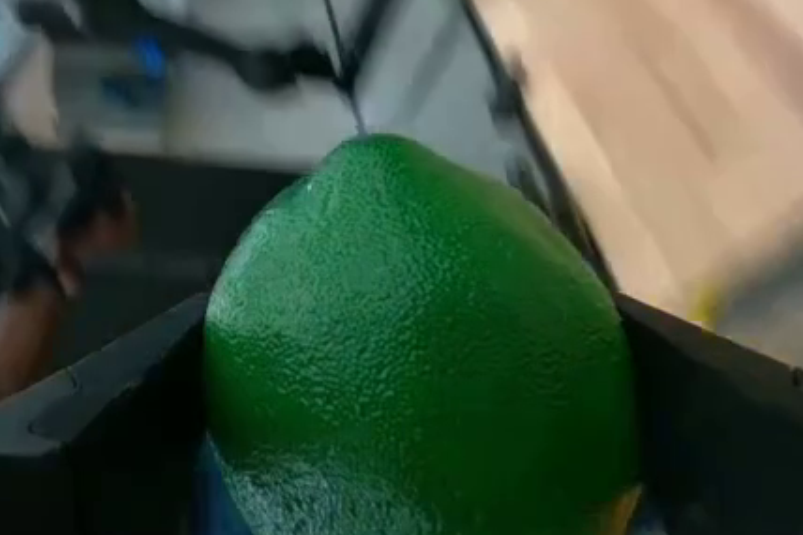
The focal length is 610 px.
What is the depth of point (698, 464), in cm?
7.6
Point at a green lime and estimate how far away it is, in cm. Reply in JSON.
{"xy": [419, 348], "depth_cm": 7.6}
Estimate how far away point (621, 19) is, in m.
0.445
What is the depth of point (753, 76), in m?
0.351
